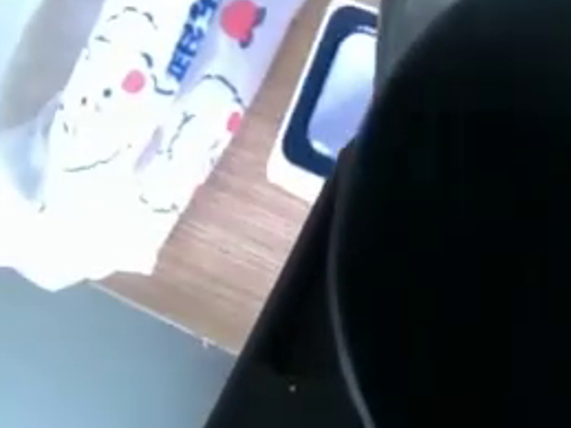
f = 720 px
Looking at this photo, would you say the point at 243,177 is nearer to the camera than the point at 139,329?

Yes.

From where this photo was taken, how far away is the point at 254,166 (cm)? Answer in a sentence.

I'd say 48.2 cm.

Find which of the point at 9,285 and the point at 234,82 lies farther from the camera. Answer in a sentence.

It would be the point at 9,285.

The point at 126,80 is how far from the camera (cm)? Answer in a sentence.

I'd say 43.6 cm.

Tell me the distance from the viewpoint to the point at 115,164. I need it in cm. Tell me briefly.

Looks like 44.5 cm.

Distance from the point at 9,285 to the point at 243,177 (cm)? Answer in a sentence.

My estimate is 104.8 cm.

